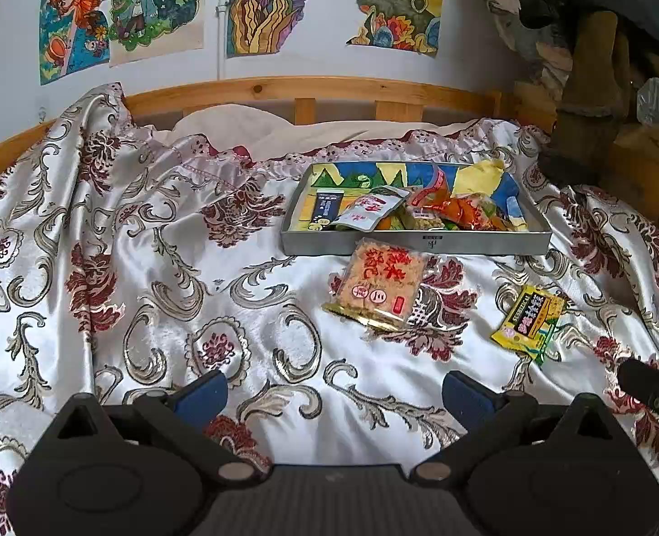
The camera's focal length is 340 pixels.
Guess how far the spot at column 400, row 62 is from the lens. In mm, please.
717 mm
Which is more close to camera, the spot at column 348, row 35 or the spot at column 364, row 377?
the spot at column 364, row 377
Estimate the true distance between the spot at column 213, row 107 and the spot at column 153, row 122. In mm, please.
154 mm
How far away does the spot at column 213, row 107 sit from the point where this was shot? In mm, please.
646 mm
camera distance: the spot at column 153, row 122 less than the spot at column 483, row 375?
no
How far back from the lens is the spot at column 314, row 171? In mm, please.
599 mm
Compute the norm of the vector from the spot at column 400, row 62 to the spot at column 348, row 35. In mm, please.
147 mm
